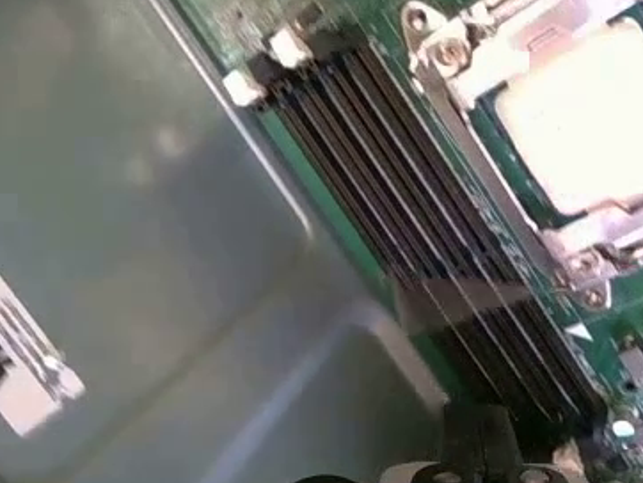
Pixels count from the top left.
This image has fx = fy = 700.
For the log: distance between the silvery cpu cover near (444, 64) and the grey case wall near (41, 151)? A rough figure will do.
10 centimeters
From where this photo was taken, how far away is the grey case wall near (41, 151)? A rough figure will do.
17 centimeters
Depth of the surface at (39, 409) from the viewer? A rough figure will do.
14 centimeters
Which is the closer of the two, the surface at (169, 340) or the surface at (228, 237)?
the surface at (169, 340)
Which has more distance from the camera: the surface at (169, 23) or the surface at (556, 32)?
the surface at (169, 23)
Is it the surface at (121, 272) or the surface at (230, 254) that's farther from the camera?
the surface at (230, 254)
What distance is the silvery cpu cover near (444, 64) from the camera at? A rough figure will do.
18 centimeters
